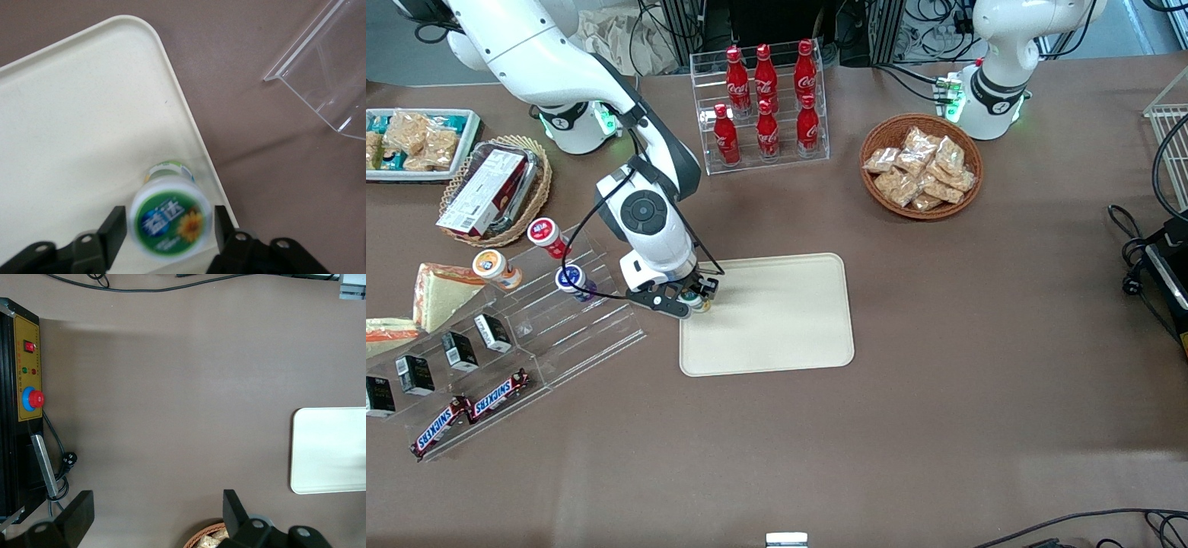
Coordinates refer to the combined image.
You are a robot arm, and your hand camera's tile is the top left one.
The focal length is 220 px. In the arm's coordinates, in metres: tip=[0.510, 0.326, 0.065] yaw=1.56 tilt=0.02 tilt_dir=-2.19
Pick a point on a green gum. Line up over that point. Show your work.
Green gum: at (168, 224)
Where the gripper would land: (171, 212)
Offset right in the picture: about -0.001 m
Offset up in the picture: about -0.005 m
Picture right, in the arm's axes = (cos(yaw), sin(yaw)) = (cos(1.56), sin(1.56)) = (0.011, 1.000)
Picture up, in the arm's axes = (-sin(yaw), cos(yaw)) = (-1.000, 0.011)
Move = offset right * picture right + offset up * picture up = -0.001 * (0.011, 1.000) + (-0.005) * (-1.000, 0.011) = (0.005, -0.001) m
New position = tip + move = (0.510, 0.326) + (0.005, -0.001) = (0.515, 0.325) m
Distance to move = sqrt(0.005^2 + (-0.001)^2) = 0.005 m
Lined up before moving (within 0.02 m)? 0.005 < 0.02, so yes
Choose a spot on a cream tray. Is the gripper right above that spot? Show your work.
Cream tray: at (86, 131)
Where the gripper would land: (171, 212)
Offset right in the picture: about -0.089 m
Offset up in the picture: about 0.054 m
Picture right, in the arm's axes = (cos(yaw), sin(yaw)) = (cos(1.56), sin(1.56)) = (0.011, 1.000)
Picture up, in the arm's axes = (-sin(yaw), cos(yaw)) = (-1.000, 0.011)
Move = offset right * picture right + offset up * picture up = -0.089 * (0.011, 1.000) + 0.054 * (-1.000, 0.011) = (-0.055, -0.088) m
New position = tip + move = (0.510, 0.326) + (-0.055, -0.088) = (0.455, 0.238) m
Distance to move = sqrt((-0.055)^2 + (-0.088)^2) = 0.104 m
Lined up (within 0.02 m)? 0.104 >= 0.02, so no
